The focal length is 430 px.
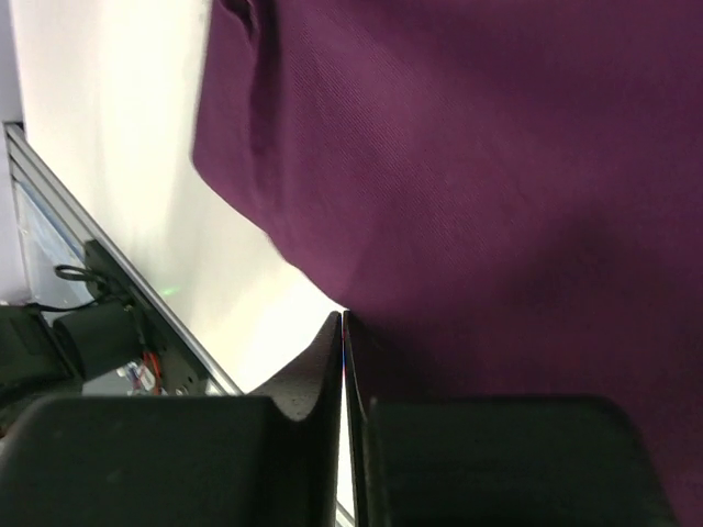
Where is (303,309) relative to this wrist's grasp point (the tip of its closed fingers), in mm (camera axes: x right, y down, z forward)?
(-24, 8, 105)

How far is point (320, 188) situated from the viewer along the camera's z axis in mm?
149

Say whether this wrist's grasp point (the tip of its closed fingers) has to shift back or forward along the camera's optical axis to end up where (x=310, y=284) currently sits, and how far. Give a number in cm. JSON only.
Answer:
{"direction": "forward", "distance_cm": 9.5}

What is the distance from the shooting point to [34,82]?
418mm

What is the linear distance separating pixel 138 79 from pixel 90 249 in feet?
0.672

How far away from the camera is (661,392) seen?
3.92 inches

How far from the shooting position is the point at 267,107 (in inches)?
6.09

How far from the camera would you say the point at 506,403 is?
0.034 metres

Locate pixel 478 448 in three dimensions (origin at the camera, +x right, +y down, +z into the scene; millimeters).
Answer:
(10, 14, 31)

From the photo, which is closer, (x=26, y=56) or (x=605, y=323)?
(x=605, y=323)

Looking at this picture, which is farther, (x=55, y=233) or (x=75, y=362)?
(x=55, y=233)

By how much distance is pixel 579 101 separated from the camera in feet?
0.321

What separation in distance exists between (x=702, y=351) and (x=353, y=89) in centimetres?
11.3

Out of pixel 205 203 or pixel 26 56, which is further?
pixel 26 56

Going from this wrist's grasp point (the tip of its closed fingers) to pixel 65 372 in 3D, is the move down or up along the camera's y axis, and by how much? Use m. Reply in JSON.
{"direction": "down", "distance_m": 0.065}

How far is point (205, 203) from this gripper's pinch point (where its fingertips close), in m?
0.176

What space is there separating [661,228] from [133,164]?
0.348 meters

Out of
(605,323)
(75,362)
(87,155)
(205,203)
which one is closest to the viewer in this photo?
(605,323)

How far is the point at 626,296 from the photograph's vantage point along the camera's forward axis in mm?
99

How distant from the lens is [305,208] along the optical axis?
0.153 metres

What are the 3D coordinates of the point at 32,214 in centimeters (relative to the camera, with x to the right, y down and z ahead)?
(-39.3, -5.9, 52.5)

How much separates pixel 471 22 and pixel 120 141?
316mm

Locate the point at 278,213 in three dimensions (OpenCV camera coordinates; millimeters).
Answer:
(-26, -18, 163)

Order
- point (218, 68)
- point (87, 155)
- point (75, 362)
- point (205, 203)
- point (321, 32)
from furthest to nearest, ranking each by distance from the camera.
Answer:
point (87, 155), point (75, 362), point (205, 203), point (218, 68), point (321, 32)

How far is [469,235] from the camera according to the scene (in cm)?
11.9

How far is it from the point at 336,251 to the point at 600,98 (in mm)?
89
